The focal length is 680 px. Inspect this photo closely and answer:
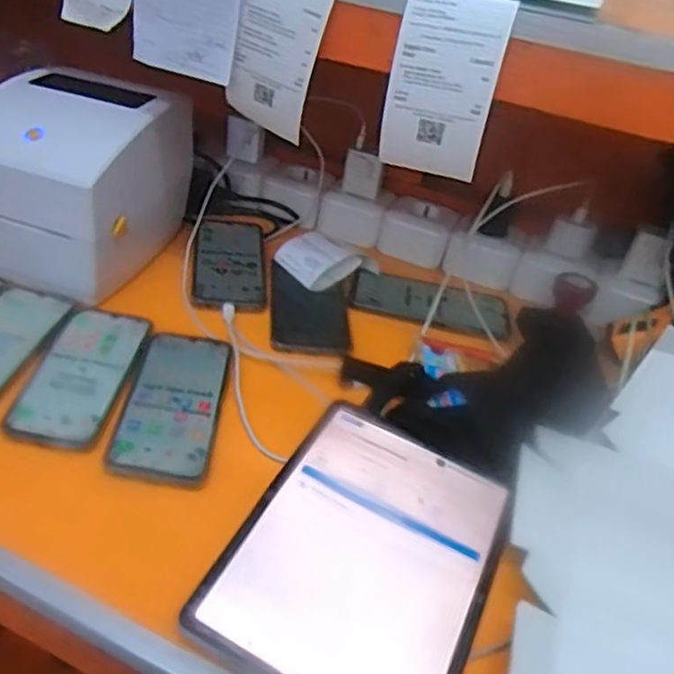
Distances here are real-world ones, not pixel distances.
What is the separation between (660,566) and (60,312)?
54.1 cm

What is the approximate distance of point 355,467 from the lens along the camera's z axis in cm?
54.5

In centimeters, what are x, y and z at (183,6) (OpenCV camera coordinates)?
(-13.4, -28.6, 57.7)

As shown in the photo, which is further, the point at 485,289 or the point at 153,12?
the point at 485,289

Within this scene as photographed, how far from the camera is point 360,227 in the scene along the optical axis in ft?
2.797

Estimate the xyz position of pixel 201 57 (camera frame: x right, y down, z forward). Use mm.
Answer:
(-120, -246, 590)

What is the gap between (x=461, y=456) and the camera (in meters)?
0.573

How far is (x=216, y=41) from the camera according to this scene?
1.909 ft

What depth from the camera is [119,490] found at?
0.498 metres

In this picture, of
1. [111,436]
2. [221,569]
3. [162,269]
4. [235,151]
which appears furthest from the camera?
[235,151]

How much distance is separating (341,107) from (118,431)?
0.473 m

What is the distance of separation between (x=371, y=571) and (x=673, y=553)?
0.224 meters

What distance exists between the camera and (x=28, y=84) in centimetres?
66.0

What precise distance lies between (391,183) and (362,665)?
60.1 centimetres

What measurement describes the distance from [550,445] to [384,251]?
0.345 meters

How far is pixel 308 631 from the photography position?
0.429m

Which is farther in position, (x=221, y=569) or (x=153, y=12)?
(x=153, y=12)

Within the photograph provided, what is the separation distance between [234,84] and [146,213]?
0.515 feet

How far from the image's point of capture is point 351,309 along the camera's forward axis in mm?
724

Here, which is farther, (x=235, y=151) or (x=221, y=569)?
(x=235, y=151)

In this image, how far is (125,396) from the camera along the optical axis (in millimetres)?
565

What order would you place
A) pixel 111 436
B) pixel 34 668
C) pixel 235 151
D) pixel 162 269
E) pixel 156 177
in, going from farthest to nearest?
pixel 34 668
pixel 235 151
pixel 162 269
pixel 156 177
pixel 111 436

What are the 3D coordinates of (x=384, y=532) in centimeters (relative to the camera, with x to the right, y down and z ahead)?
(3.2, 14.1, 50.3)
